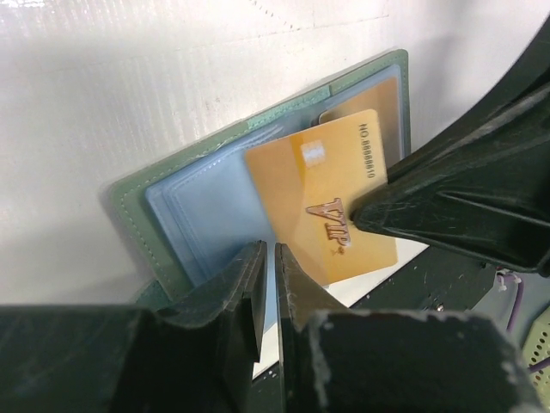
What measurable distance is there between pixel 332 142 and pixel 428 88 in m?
0.104

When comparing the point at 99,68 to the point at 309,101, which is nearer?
the point at 99,68

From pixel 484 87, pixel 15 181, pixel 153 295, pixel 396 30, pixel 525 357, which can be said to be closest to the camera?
pixel 15 181

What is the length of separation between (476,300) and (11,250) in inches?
16.83

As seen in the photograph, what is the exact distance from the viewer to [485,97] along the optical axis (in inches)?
5.76

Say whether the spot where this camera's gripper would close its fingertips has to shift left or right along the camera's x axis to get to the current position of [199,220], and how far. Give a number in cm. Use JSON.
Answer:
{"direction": "left", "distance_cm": 2.7}

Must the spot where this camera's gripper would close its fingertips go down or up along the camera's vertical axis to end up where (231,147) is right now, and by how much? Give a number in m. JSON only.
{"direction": "up", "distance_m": 0.041}

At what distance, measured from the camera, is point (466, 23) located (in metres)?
0.205

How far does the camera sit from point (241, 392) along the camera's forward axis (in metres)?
0.093

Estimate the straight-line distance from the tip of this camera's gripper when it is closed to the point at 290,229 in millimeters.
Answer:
14

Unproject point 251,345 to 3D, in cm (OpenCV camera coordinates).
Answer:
(-0.9, 4.6, 11.4)

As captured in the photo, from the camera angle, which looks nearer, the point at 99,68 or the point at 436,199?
the point at 99,68

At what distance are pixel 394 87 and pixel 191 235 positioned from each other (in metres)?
0.127

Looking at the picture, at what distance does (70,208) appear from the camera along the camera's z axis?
0.106 m

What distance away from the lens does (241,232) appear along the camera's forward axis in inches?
5.72

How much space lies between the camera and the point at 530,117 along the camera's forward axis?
12.6 centimetres

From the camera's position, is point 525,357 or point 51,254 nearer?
point 51,254

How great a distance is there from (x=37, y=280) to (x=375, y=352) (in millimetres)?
116

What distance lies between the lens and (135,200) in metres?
0.117

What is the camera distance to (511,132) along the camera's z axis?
0.128m

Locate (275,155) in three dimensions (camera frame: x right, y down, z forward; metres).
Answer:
(-0.001, -0.022, 0.139)

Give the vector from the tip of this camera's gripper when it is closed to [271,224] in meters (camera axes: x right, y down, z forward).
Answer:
(0.002, -0.009, 0.004)

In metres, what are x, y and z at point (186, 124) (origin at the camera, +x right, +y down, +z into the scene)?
(-0.033, -0.031, 0.121)

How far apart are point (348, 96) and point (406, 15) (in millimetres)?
59

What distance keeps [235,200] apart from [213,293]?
59 mm

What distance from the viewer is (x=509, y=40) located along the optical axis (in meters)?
0.243

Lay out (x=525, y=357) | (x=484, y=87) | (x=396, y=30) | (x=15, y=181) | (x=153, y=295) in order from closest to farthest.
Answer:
(x=15, y=181), (x=153, y=295), (x=396, y=30), (x=484, y=87), (x=525, y=357)
